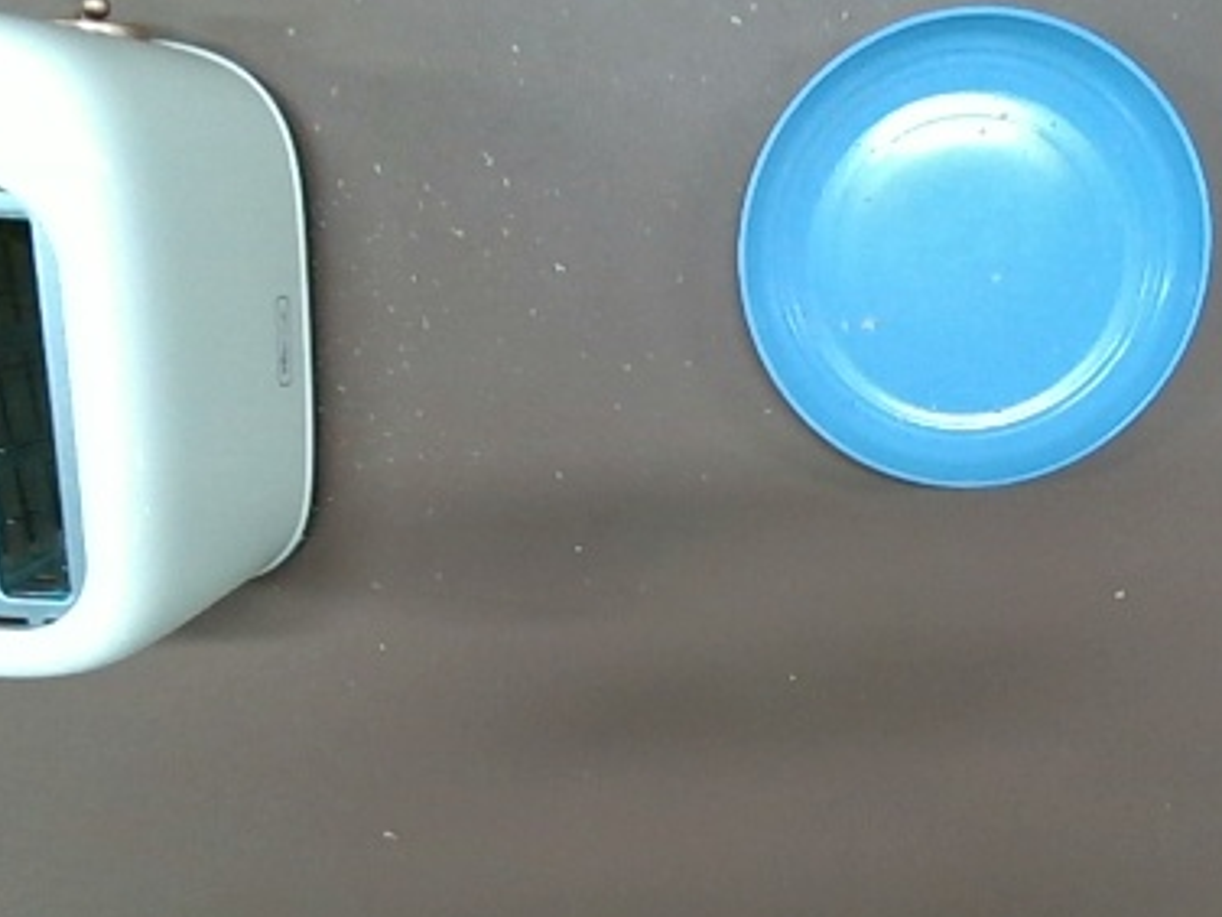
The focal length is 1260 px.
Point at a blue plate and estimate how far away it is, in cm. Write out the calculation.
Location: (976, 216)
Opposite edges: (976, 8), (976, 486)
Apparent size = 486 - 8 = 478 px
Physical size ≈ 19.8 cm
Depth = focal length × physical size / apparent size = 1260 × 19.8 / 478 = 52.2 cm
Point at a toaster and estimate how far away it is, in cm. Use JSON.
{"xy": [24, 268], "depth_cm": 44.0}
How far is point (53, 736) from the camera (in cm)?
62.3
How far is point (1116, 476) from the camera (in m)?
0.581
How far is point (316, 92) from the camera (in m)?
0.537
